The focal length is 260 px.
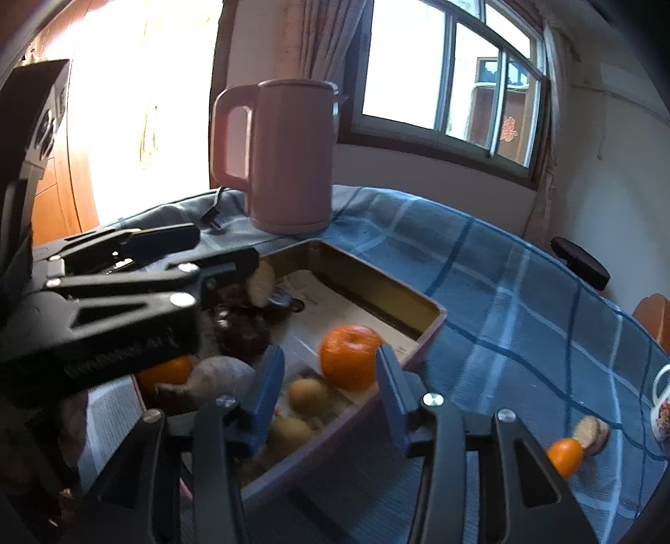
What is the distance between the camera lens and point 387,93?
98.5 cm

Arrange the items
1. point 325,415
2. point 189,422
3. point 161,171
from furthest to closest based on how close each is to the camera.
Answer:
point 161,171, point 325,415, point 189,422

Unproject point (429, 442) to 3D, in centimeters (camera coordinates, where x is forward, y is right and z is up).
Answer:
(6.3, 3.1, -4.8)

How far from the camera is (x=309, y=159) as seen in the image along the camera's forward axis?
32.3cm

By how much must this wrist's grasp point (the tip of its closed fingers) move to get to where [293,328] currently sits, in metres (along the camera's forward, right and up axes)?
(0.083, -0.029, 0.001)

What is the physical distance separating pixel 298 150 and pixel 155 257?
9.87 inches

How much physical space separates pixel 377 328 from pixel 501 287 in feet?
0.646

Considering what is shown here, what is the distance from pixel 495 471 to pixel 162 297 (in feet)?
0.371

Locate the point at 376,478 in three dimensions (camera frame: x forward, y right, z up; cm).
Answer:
(11.7, 2.9, -11.2)

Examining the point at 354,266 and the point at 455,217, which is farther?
the point at 455,217

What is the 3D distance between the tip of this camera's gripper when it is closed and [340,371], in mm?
31

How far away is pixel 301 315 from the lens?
8.95 inches

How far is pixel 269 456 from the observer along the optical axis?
0.122m

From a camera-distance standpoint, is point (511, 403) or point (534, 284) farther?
point (534, 284)

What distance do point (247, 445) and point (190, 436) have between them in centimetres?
1.9

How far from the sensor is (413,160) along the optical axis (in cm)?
115.5

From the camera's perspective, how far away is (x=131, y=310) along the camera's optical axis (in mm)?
62

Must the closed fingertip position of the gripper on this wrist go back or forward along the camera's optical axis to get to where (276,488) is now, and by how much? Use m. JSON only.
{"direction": "back", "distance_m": 0.042}

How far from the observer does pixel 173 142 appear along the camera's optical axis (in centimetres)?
92.7

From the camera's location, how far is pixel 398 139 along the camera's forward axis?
107.0 cm

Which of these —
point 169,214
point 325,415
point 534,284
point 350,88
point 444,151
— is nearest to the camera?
point 325,415

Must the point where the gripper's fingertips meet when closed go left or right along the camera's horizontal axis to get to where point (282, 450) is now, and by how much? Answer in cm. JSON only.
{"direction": "left", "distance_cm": 2.5}

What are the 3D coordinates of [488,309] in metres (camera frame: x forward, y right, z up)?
(0.255, 0.188, -0.027)

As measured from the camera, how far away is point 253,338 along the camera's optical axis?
168mm

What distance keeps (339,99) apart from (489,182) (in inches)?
62.66

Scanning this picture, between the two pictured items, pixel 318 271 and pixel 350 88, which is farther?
pixel 350 88

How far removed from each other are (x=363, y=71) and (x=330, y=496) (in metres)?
1.298
